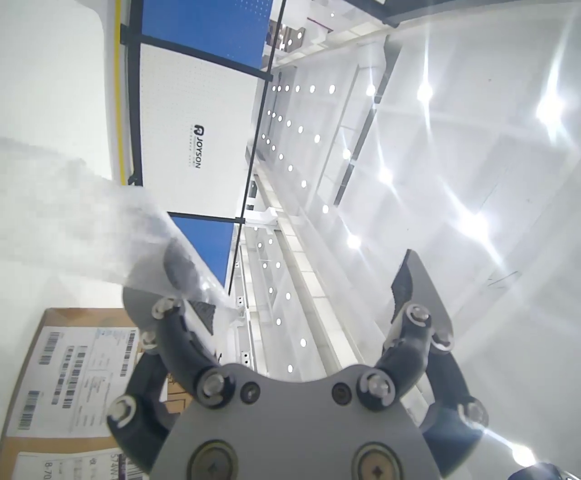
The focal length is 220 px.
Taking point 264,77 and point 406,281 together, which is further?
point 264,77

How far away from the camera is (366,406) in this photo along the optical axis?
2.22 inches

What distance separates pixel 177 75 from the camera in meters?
1.709

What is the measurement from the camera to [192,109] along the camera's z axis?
188.1cm

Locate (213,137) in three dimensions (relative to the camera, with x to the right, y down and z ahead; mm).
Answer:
(-804, -985, 2055)

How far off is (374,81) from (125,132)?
4.818 metres

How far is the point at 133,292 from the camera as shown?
0.079 m

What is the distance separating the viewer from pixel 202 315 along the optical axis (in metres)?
0.091

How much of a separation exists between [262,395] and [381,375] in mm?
34

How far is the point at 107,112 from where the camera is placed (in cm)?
147.0

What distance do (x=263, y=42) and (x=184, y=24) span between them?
606 mm

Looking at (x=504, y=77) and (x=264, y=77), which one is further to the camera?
(x=504, y=77)

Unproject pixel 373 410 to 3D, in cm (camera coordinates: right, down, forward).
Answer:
(2.0, 4.5, 5.6)

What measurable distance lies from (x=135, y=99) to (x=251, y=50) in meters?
1.059

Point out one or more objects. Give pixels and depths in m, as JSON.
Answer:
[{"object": "white panel", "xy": [198, 152], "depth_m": 2.090}, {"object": "white shipping label", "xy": [77, 377], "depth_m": 0.185}]

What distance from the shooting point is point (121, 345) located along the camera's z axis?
0.220 meters

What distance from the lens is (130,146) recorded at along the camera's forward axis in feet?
6.569

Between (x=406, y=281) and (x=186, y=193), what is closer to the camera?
(x=406, y=281)
